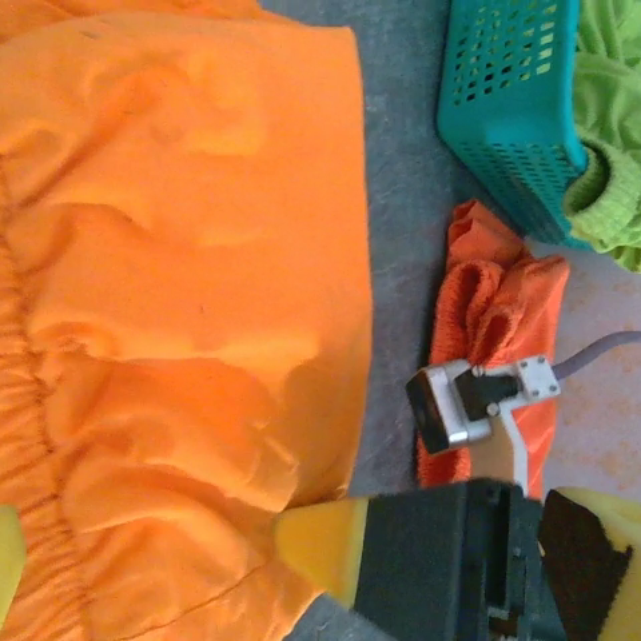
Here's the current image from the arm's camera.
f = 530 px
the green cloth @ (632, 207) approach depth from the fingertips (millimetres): 298
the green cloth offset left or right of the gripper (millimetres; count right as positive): 248
